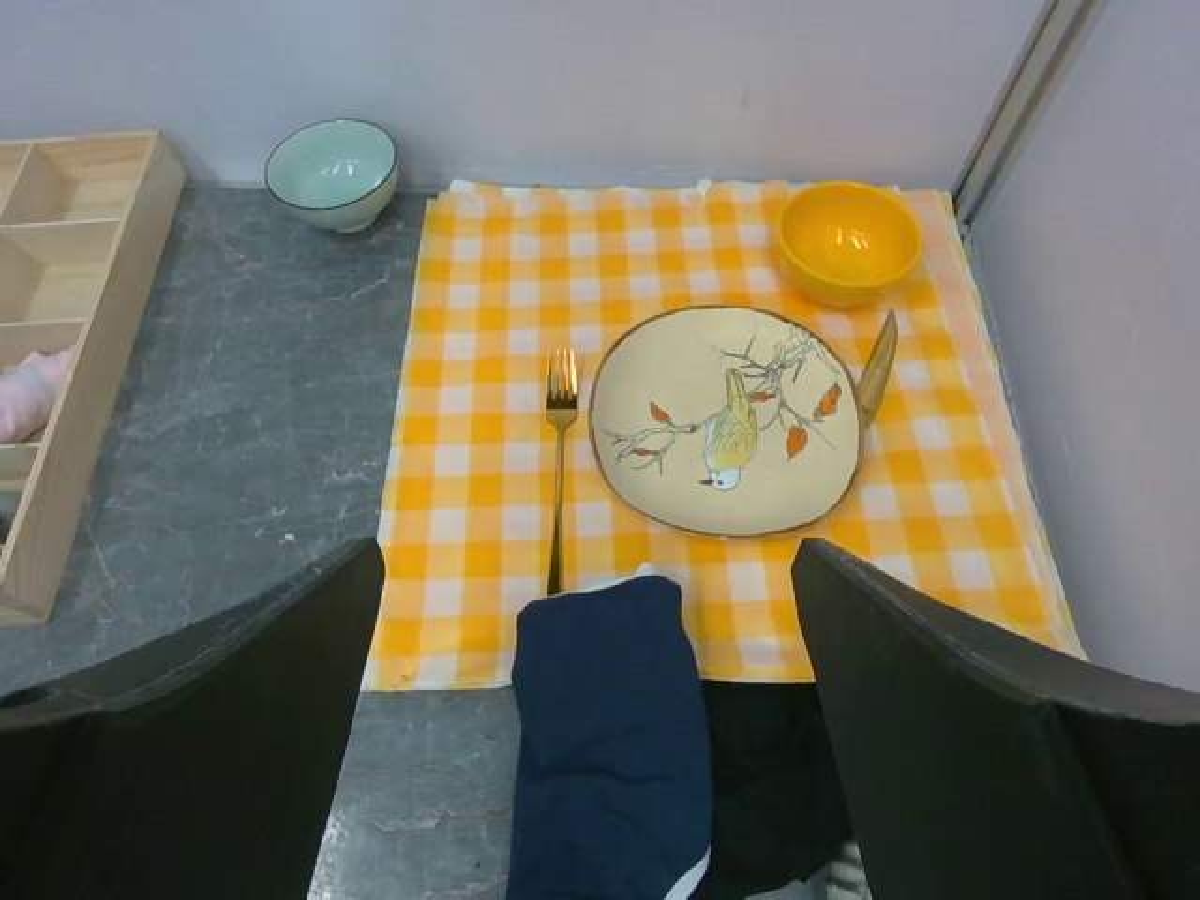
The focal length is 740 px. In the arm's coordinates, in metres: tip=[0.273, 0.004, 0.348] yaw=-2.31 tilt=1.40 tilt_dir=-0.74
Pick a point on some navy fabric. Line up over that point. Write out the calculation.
Navy fabric: at (614, 779)
Spot straight below the gripper: (614, 766)
Offset right in the picture ≈ 0.000 m
Offset up in the picture ≈ -0.006 m
Picture right, in the arm's axes = (cos(yaw), sin(yaw)) = (cos(-2.31), sin(-2.31)) = (-0.674, -0.739)
Picture up, in the arm's axes = (-sin(yaw), cos(yaw)) = (0.739, -0.674)
Move = offset right × picture right + offset up × picture up = 0.000 × (-0.674, -0.739) + (-0.006) × (0.739, -0.674) = (-0.004, 0.004) m
Target = tip + move = (0.273, 0.004) + (-0.004, 0.004) = (0.269, 0.008) m
Length of the move = √((-0.004)² + 0.004²) = 0.006 m
Lined up already (within 0.02 m)? 0.006 < 0.02, so yes
